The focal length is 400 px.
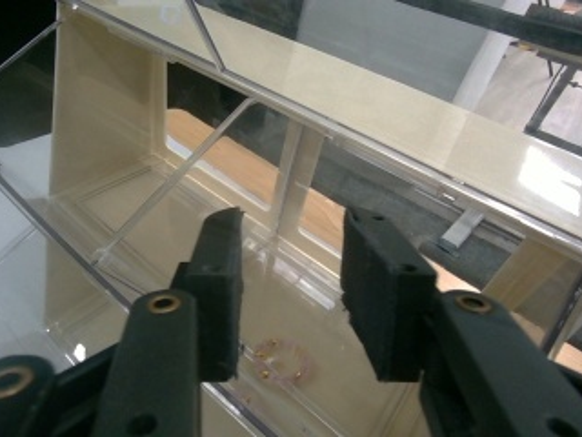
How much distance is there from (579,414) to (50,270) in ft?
1.053

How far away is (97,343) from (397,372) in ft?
1.009

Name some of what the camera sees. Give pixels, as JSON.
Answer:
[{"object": "dropped bracelet", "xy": [284, 357]}, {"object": "bin", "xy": [37, 195]}]

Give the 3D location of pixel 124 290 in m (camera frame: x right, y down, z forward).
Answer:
(-0.058, 0.025, 0.134)

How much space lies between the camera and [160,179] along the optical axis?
298 mm

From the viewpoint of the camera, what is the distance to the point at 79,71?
23.3 centimetres

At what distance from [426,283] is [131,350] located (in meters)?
0.053

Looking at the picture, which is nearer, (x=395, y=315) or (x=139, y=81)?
(x=395, y=315)

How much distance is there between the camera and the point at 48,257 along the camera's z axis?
27.7 cm

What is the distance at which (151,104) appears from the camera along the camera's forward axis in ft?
0.956

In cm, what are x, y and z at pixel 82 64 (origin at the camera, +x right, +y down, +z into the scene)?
(-12.9, -9.5, 23.3)

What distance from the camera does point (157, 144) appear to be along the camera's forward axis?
31.1 cm

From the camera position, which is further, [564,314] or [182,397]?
[564,314]

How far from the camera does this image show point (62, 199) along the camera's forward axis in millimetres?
260

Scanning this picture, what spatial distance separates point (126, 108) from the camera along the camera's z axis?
0.903 ft

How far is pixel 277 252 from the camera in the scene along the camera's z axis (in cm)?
27.0

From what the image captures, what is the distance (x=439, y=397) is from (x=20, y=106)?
0.832ft
